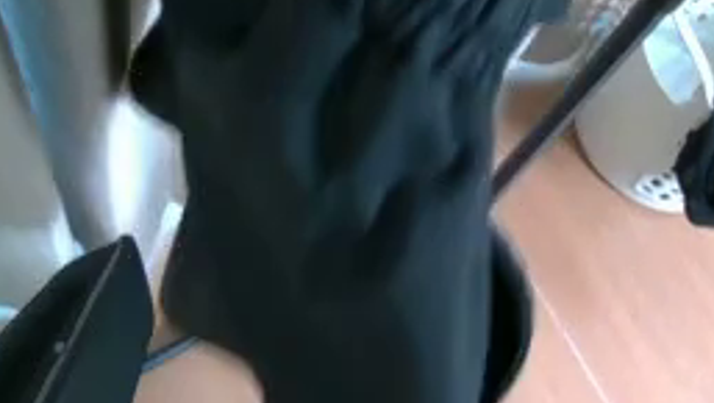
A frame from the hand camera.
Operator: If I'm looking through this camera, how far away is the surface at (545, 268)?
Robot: 1.37 metres
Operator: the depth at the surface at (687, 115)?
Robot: 1.13 metres
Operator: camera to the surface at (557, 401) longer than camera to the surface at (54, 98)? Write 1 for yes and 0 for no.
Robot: 1
